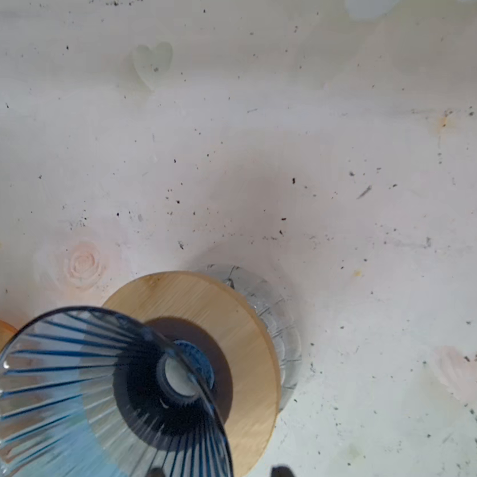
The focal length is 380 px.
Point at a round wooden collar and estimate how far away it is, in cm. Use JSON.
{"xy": [188, 305], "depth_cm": 17.7}
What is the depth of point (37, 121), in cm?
32.3
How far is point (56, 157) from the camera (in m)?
0.320
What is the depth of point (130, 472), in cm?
17.2
